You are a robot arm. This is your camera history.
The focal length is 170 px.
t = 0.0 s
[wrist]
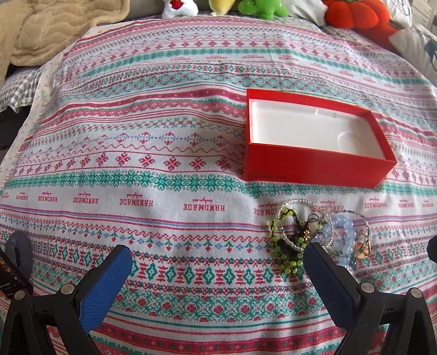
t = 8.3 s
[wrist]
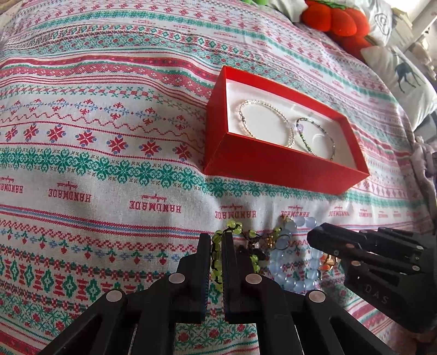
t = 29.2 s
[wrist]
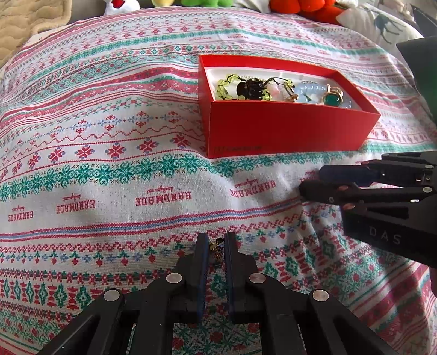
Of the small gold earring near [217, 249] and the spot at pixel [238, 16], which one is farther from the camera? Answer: spot at pixel [238, 16]
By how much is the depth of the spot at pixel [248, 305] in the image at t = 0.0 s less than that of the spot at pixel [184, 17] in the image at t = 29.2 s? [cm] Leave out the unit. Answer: 16.9
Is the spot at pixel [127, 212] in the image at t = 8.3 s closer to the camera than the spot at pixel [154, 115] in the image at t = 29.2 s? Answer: Yes
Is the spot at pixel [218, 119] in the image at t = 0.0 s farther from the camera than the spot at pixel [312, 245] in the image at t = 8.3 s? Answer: Yes
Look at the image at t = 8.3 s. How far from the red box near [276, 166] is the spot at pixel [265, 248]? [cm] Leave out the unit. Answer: 7.3
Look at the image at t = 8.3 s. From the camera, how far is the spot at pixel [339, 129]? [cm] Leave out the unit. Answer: 22.8
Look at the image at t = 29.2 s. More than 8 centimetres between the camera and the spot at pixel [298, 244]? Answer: Yes
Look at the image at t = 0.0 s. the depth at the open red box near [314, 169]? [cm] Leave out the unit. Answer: 19.1
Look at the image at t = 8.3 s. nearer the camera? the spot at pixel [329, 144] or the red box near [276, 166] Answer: red box near [276, 166]
